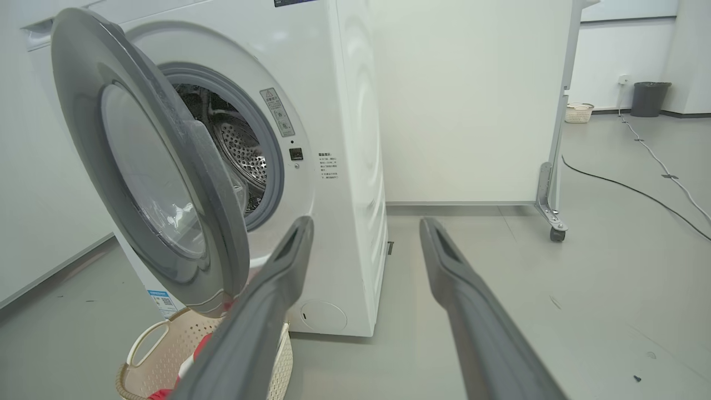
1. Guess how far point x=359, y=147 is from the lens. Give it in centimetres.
47.6 cm
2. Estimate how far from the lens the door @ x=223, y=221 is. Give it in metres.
0.280 m
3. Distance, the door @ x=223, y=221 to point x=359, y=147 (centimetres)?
26.8 cm
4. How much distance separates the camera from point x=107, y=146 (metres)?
0.478 m
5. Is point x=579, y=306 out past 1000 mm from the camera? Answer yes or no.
no
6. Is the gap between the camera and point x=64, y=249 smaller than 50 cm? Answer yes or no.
no
